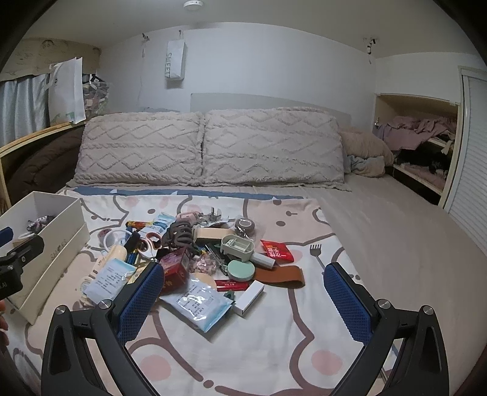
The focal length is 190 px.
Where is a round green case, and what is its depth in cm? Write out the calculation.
Location: (241, 270)
Opposite edges: (226, 269), (254, 273)
Apparent size = sqrt((254 - 226)^2 + (273 - 269)^2) = 28 px
Physical size: about 4.9 cm
Depth = focal length * physical size / apparent size = 190 * 4.9 / 28 = 33.3 cm
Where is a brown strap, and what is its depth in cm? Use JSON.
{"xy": [282, 276], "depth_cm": 32.1}
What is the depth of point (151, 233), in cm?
37.5
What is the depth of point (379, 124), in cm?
109.0
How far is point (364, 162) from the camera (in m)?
0.95
